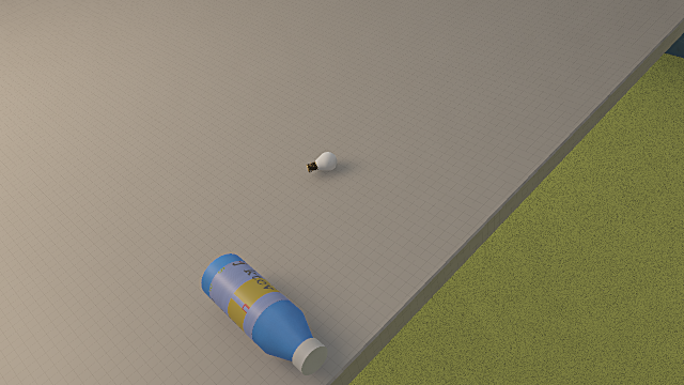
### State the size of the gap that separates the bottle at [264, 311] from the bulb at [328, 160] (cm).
15

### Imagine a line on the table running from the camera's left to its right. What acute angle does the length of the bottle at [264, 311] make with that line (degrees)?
47

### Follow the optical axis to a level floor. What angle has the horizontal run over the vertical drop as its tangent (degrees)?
46

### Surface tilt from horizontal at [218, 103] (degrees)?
0

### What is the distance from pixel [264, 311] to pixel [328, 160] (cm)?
24

